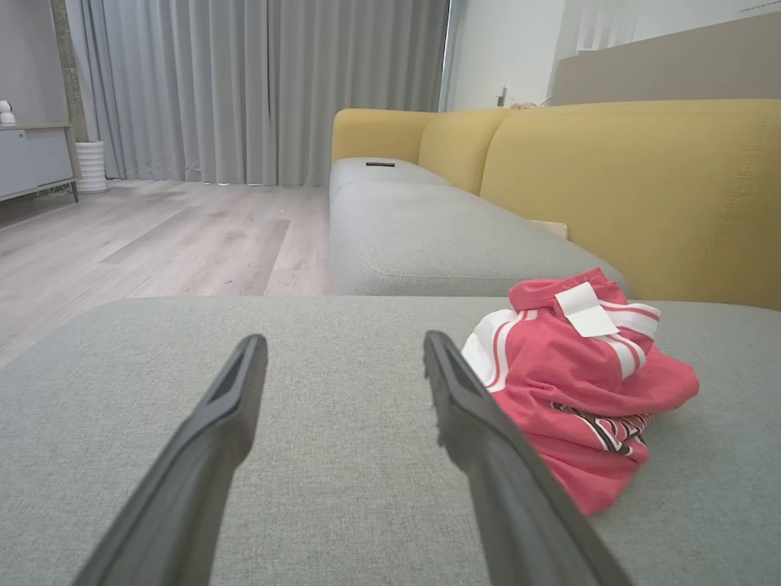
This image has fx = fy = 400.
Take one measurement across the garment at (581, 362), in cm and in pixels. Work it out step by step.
True size ≈ 14.8 cm
Edges: (519, 282), (643, 440)
Size in the image = √((643 - 519)² + (440 - 282)²) = 201 px
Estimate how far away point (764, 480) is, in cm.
25.8
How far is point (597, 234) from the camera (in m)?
0.96
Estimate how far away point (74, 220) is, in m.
2.29
